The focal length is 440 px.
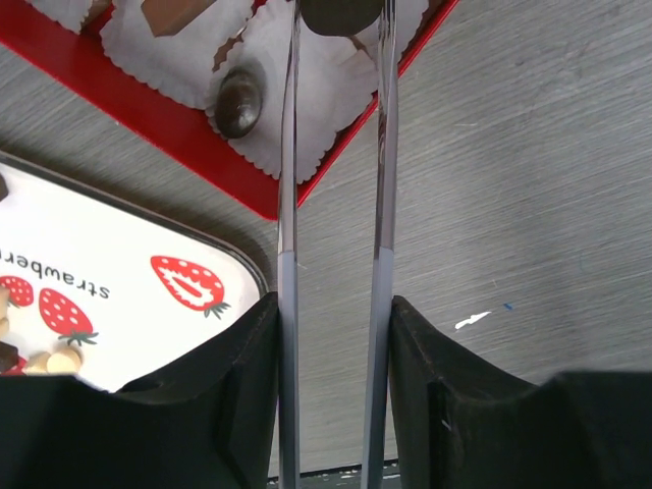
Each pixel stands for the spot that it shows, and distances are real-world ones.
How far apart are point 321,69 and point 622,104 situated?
160 millimetres

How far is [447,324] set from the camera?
326mm

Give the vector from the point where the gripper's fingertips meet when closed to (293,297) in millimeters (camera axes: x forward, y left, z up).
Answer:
(-21, 12, 4)

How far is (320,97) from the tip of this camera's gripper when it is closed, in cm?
13.8

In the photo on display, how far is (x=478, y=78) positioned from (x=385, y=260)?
0.500ft

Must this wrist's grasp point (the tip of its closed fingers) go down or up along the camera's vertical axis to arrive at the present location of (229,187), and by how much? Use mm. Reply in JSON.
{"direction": "up", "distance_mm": 48}

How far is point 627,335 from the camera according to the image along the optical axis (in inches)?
11.97

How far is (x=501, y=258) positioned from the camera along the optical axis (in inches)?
11.33

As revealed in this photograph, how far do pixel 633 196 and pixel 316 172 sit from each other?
18.6 centimetres

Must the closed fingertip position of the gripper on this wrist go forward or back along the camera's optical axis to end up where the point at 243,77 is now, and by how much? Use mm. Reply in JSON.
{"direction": "forward", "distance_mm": 86}

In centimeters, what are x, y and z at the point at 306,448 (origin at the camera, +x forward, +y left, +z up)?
(44.2, 2.0, -20.6)

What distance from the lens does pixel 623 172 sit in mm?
244

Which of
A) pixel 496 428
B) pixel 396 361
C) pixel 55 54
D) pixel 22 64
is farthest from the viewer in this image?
pixel 22 64

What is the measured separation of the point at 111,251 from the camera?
1.095 feet

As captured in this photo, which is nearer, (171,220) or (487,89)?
(487,89)

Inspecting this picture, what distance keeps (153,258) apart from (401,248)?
0.599ft

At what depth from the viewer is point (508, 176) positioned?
257mm

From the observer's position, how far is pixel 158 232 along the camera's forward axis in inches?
12.43

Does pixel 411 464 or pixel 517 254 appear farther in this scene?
pixel 517 254

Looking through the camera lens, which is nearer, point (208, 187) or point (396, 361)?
point (396, 361)

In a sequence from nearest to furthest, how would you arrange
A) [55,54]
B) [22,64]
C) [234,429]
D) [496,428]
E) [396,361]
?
[496,428]
[234,429]
[396,361]
[55,54]
[22,64]

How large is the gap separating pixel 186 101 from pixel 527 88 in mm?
188

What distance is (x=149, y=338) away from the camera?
1.253ft

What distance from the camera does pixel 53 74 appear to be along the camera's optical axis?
0.656 ft

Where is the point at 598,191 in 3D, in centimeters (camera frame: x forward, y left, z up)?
(25.3, -16.1, 3.2)

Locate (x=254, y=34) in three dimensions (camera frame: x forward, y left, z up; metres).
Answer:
(0.230, 0.037, 0.109)

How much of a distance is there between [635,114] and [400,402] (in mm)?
220
